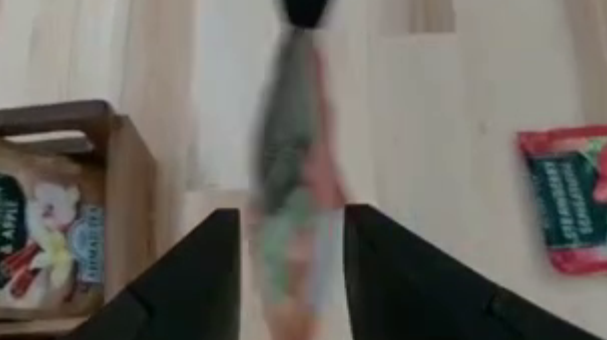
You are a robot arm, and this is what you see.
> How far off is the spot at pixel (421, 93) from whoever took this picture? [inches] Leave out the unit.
12.3
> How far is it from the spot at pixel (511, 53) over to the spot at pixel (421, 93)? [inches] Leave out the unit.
1.9
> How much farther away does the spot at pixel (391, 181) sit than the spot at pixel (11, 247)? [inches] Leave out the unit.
2.7
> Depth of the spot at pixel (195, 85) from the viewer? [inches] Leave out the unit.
12.5
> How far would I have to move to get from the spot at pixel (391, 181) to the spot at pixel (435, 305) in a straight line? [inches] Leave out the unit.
8.9
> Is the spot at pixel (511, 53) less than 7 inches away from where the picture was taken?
no
